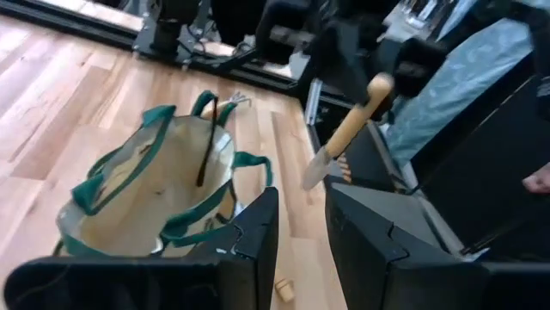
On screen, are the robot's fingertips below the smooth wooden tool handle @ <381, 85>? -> Yes.
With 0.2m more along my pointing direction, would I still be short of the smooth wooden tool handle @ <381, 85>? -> No
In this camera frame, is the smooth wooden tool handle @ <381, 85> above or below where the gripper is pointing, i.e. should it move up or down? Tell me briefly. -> Move the hand up.
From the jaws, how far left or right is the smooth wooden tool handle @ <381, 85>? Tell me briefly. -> About 0.074m right.
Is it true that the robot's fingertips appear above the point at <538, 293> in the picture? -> Yes.
